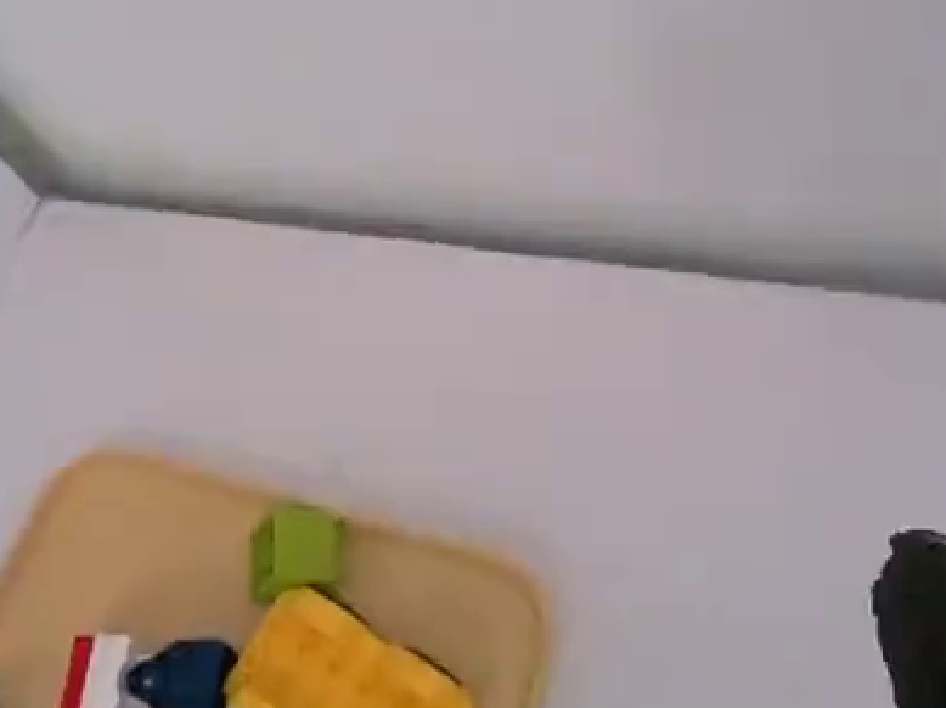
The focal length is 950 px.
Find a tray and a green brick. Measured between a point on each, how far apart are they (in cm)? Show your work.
Tray: at (524, 626), depth ~ 38.9 cm
Green brick: at (295, 553), depth ~ 41.6 cm
Offset across the image ~ 10.0 cm
Depth offset = 41.6 - 38.9 = 2.7 cm
Total distance = sqrt(offset across the image**2 + depth offset**2) = sqrt(10.0**2 + 2.7**2) = 10.4 cm
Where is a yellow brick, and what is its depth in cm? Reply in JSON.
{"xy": [351, 704], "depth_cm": 36.9}
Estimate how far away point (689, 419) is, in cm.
42.8
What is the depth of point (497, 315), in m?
0.488
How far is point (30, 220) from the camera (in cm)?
62.5
